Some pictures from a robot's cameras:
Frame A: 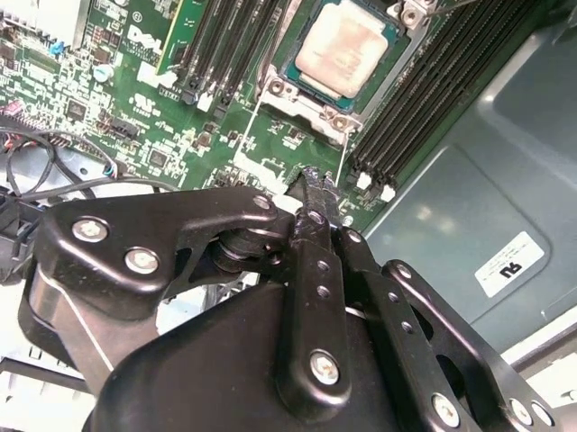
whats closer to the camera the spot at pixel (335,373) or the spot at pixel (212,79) the spot at pixel (335,373)
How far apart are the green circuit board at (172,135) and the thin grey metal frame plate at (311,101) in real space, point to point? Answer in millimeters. approximately 96 mm
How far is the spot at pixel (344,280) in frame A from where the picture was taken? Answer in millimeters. approximately 108 mm
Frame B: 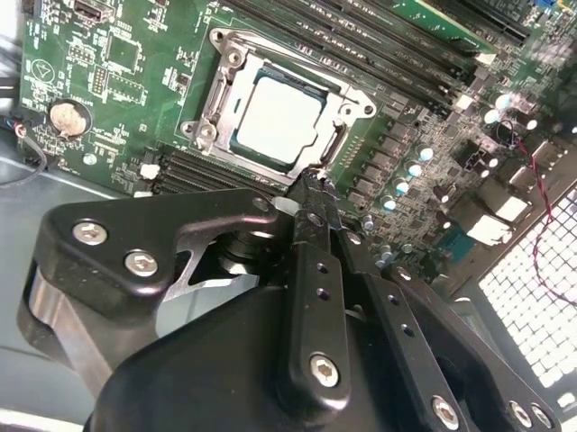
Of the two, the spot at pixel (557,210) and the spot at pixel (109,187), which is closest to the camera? the spot at pixel (557,210)
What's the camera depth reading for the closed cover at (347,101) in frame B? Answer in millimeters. approximately 204 mm
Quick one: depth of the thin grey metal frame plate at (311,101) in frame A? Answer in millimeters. approximately 224 mm
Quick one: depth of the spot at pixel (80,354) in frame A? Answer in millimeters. approximately 65 mm
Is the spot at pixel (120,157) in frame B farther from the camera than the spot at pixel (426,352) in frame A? yep
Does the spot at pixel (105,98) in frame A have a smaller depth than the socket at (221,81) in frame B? nope
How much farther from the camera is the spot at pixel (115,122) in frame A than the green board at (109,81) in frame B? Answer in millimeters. 33 mm
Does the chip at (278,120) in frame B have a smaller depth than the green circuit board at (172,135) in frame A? yep
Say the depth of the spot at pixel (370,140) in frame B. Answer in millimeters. approximately 223 mm
